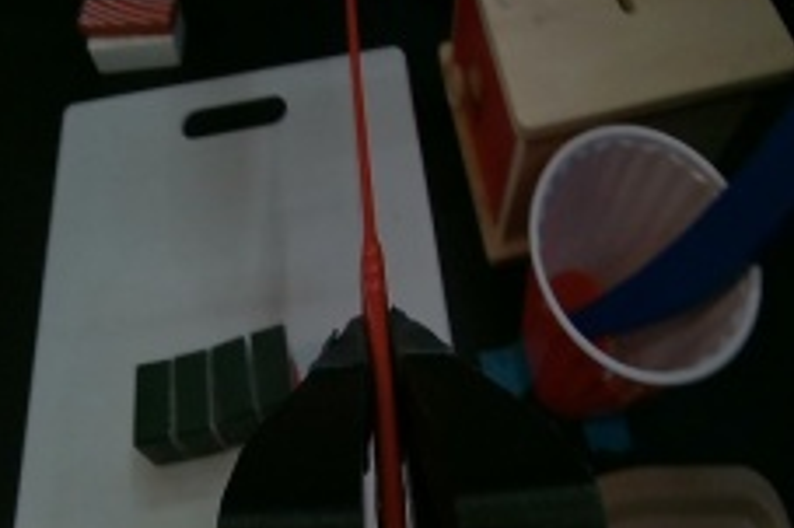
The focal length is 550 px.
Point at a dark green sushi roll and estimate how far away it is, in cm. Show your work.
Pixel: (225, 396)
Endpoints: (134, 421), (289, 376)
Size in the image = √((289 − 134)² + (421 − 376)²) = 161 px
Physical size ≈ 9.3 cm
Distance from the camera = focal length × physical size ÷ size in the image = 550 × 9.3 ÷ 161 = 31.8 cm
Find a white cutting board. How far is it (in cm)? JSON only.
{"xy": [152, 257], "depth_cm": 40.7}
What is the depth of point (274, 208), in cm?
41.7
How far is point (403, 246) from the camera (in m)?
0.393
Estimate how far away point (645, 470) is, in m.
0.313
